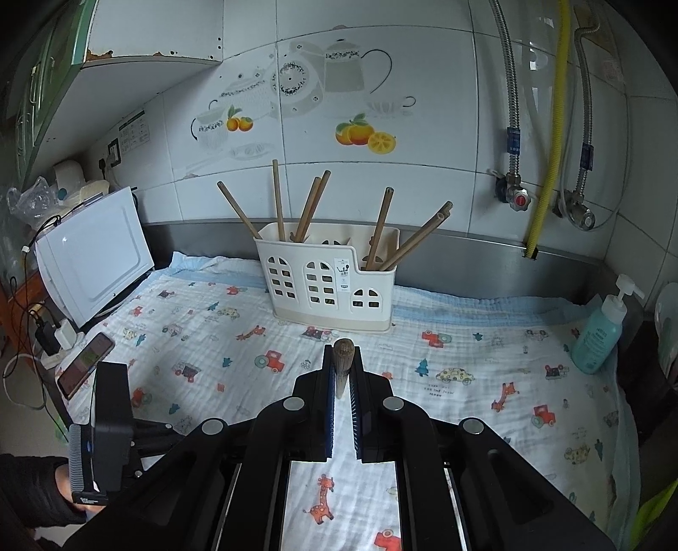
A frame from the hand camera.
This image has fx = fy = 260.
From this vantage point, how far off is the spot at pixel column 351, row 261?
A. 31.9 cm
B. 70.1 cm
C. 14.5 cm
A

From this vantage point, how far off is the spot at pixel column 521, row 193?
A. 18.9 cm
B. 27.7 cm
B

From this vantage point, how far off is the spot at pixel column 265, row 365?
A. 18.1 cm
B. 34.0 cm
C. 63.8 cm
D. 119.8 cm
B

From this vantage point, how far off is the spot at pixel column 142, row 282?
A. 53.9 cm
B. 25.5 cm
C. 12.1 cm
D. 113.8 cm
A

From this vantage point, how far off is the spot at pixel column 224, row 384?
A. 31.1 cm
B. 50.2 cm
A

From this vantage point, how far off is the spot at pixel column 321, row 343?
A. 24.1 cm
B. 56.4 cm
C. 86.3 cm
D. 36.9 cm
D

